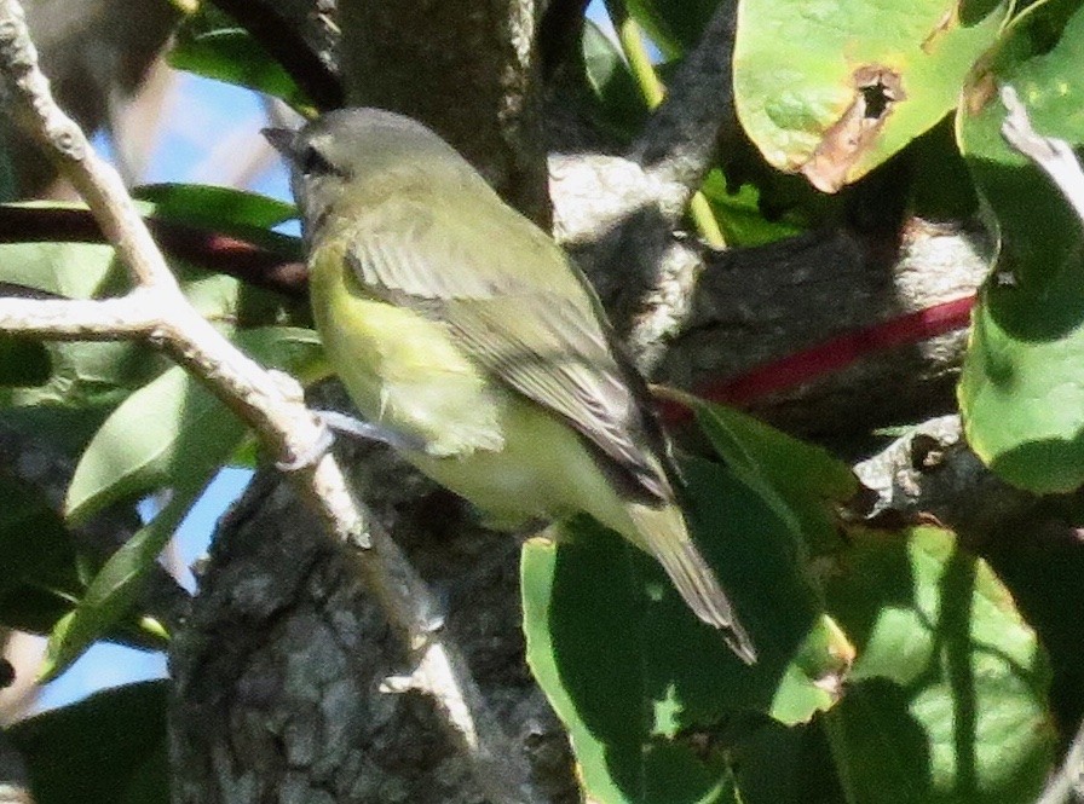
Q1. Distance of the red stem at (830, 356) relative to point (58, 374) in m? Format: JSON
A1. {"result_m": 0.134}

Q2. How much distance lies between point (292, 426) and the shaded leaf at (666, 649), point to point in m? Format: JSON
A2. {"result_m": 0.071}

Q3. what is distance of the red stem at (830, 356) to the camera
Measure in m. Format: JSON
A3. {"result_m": 0.468}

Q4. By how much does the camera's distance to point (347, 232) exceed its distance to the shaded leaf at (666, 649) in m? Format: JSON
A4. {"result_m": 0.075}

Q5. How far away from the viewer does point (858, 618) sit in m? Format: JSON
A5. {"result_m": 0.421}

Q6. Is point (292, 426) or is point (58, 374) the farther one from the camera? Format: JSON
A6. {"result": "point (58, 374)"}

